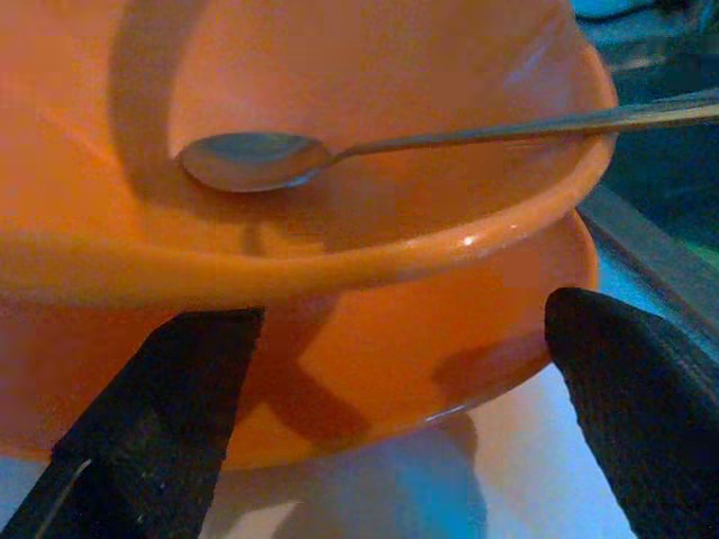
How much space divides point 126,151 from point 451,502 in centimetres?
13.6

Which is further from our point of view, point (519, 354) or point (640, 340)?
point (519, 354)

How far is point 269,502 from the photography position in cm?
10.0

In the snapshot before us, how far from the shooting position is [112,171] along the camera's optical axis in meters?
0.14

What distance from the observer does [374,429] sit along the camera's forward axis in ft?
0.34

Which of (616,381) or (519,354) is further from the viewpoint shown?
(519,354)

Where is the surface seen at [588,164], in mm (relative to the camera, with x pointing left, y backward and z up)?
(-43, -87, 21)

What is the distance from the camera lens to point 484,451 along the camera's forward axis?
0.356 feet

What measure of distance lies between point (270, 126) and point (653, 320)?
132mm

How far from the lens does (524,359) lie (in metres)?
0.10

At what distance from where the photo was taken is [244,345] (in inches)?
3.44

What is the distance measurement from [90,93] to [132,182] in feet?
0.10

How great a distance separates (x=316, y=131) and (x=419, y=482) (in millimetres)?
118

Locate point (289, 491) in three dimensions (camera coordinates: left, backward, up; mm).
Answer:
(16, -101, -49)

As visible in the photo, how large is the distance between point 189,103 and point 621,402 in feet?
0.50

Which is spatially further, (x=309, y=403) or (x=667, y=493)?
(x=309, y=403)

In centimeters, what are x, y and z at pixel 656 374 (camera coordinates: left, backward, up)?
(-4.5, -6.9, -1.6)

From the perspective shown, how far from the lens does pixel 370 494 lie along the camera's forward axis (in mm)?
103

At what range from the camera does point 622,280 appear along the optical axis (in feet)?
0.54

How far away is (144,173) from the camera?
143 mm
